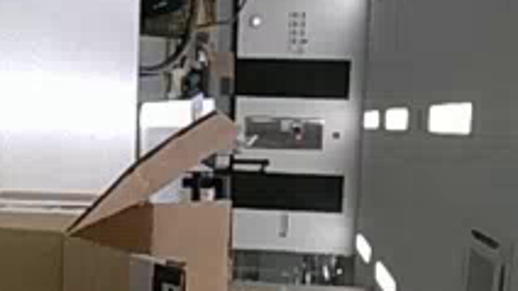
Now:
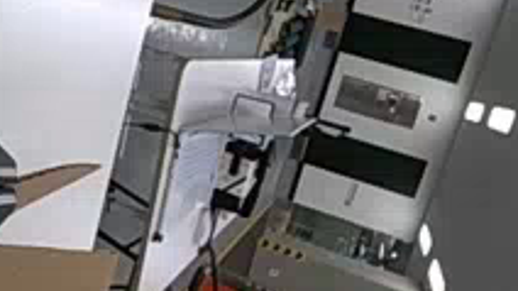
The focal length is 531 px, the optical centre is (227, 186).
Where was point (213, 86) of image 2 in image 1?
[162, 126]
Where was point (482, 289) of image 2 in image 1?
[428, 274]
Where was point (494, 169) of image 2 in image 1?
[405, 165]
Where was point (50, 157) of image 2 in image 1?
[98, 168]
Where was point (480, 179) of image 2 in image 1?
[395, 177]
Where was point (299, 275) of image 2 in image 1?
out of view
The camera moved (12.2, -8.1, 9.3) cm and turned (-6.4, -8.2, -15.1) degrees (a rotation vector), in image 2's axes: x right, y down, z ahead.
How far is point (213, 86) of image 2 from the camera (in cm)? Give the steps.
Same point in image 1: (162, 126)
Lens distortion: small
Corrected for the turn = (162, 126) rotated by (6.4, 8.2, 15.1) degrees = (263, 61)
Disparity in x = 263 - 213 = 50 px
Pixels from centre = 263 - 227 = 36 px
Depth = (focal length * move right - pixels from centre * move ahead) / disparity = (531 * 12.2 - 36 * 9.3) / 50 = (6478.2 - 334.8) / 50 = 6143.4 / 50 = 122.9 cm
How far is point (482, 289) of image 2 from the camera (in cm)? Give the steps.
Same point in image 1: (428, 274)
Lens distortion: small
Corrected for the turn = (428, 274) rotated by (6.4, 8.2, 15.1) degrees = (491, 280)
Disparity in x = 491 - 482 = 9 px, too small to triangulate
Estimated depth: about 538.4 cm
